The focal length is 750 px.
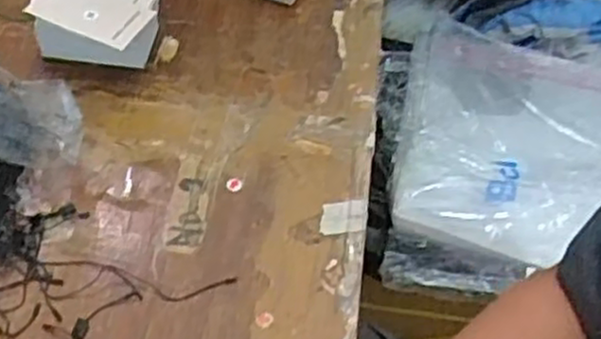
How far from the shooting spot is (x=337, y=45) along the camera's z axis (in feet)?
1.966

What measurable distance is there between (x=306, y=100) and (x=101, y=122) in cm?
14.9

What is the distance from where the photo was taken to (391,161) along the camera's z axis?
1.031 metres

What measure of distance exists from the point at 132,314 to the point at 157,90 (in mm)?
188

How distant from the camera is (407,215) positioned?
3.166 ft

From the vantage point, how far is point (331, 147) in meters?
0.526

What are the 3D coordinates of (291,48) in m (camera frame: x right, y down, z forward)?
(-0.007, -0.095, 0.586)

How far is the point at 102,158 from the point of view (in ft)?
1.631

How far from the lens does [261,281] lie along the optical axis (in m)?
0.447

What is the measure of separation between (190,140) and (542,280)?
9.54 inches

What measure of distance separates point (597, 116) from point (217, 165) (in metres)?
0.740

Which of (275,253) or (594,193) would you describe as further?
(594,193)

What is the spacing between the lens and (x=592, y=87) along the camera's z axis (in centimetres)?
114.4

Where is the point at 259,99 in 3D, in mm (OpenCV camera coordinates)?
(-30, -51, 548)

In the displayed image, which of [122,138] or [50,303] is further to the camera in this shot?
[122,138]

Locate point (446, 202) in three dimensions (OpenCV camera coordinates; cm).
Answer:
(18.4, 4.0, 98.4)

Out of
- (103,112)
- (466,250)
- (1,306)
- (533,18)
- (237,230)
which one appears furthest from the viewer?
(533,18)

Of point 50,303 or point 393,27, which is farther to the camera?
point 393,27

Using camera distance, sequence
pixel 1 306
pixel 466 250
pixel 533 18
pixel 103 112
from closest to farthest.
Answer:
pixel 1 306, pixel 103 112, pixel 466 250, pixel 533 18

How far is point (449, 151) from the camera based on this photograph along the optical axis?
102.5 centimetres

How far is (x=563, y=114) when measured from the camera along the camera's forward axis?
108.2 cm

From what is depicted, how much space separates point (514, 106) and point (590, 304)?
749mm
